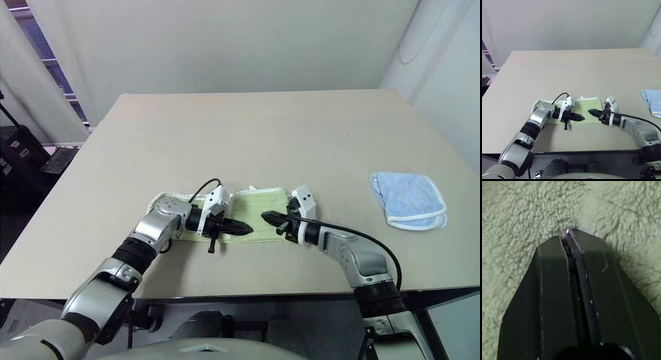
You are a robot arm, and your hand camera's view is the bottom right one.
Work out how far the spot at (551, 328) is from the spot at (583, 217).
(1) 4.3 centimetres
(2) 2.1 centimetres
(3) 8.4 centimetres
(1)
Work out how far the spot at (550, 228) is from the spot at (591, 288).
(1) 1.9 centimetres
(2) 3.4 centimetres
(2)
Work out how far the spot at (613, 238) is from the spot at (624, 210).
0.8 centimetres
distance camera the spot at (613, 238)
(1) 16.2 centimetres
(2) 5.1 centimetres
(3) 9.1 centimetres
(3)
Which sits closer to the camera, the spot at (624, 210) or the spot at (551, 328), in this frame?
(1) the spot at (624, 210)
(2) the spot at (551, 328)
(2)
Estimate the distance from the camera to the spot at (583, 217).
(1) 9.6 centimetres
(2) 19.4 centimetres
(3) 39.2 centimetres
(1)
How much distance separates the camera from the spot at (656, 223)?
(1) 8.8 centimetres
(2) 33.5 centimetres
(3) 4.5 centimetres
(4) 17.2 centimetres
(1)
How far away does the spot at (591, 288) sit from the point where this was shot?
(1) 12.1 centimetres
(2) 7.0 centimetres
(3) 20.7 centimetres
(4) 35.5 centimetres
(2)
